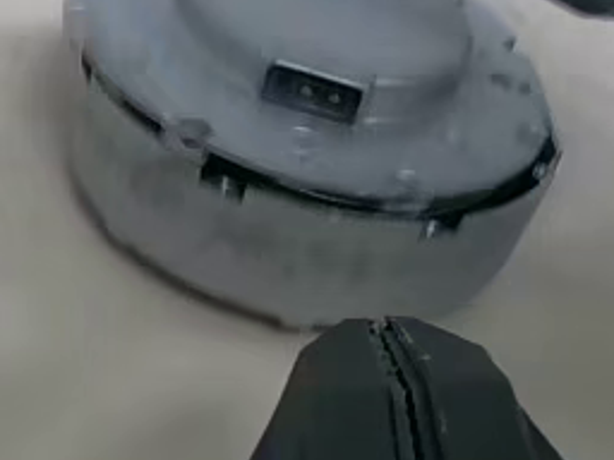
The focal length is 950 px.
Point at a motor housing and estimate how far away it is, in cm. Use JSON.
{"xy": [274, 231], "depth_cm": 14.7}
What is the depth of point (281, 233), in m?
0.148
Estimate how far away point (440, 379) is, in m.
0.077
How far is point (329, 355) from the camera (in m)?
0.085
